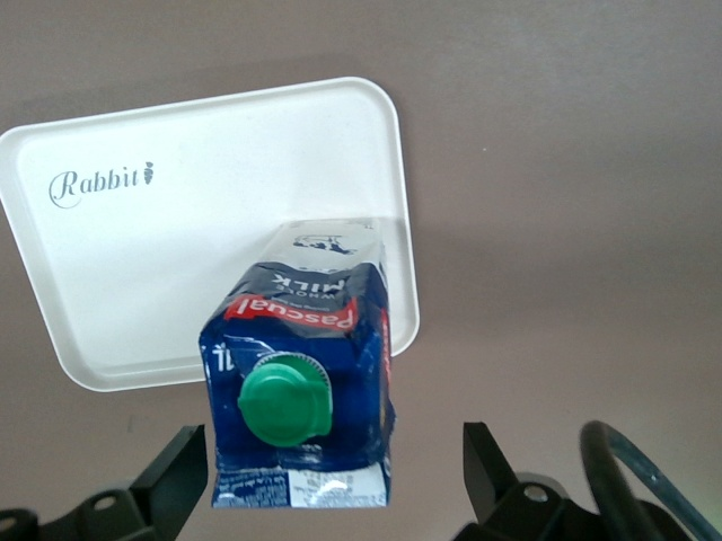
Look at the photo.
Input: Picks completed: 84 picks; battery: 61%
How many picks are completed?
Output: 84 picks have been completed.
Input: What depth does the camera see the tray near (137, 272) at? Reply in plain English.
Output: Approximately 35.3 cm.
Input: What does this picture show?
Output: A blue milk carton with a green cap stands by a white tray on a brownish surface, with black gripper fingers at the bottom edge.
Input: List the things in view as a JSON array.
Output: ["white tray", "blue milk carton with green cap", "black gripper fingers", "dark cable"]
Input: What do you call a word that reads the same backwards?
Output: A palindrome
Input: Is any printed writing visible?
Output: Yes, there is.
